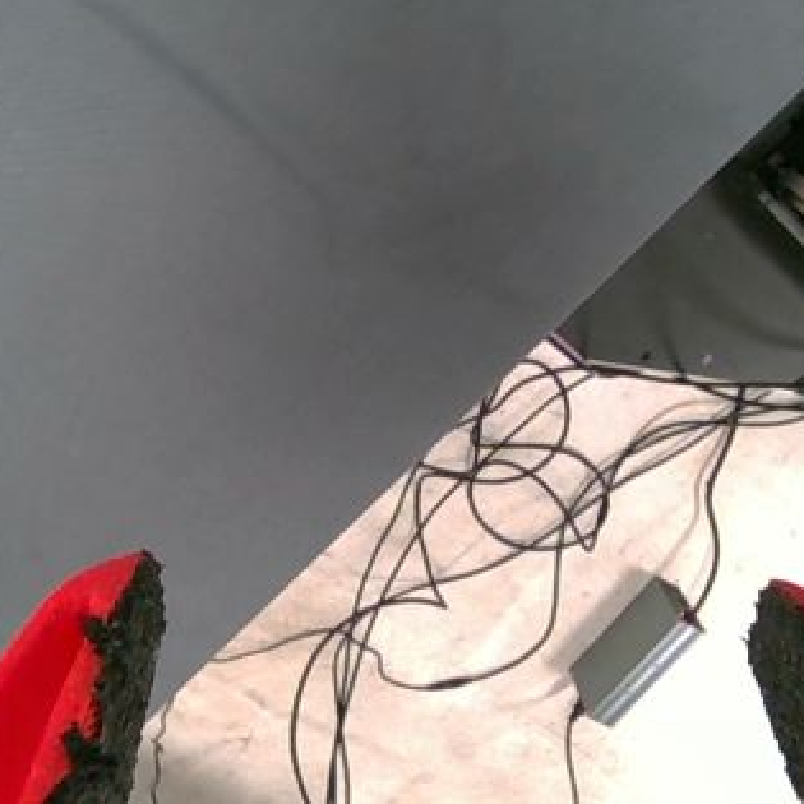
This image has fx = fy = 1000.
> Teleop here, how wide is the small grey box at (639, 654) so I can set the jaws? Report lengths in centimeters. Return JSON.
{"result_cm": 10.3}
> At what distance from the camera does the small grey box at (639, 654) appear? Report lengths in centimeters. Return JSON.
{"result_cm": 142.8}
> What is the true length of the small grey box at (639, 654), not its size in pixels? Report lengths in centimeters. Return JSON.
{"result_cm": 23.1}
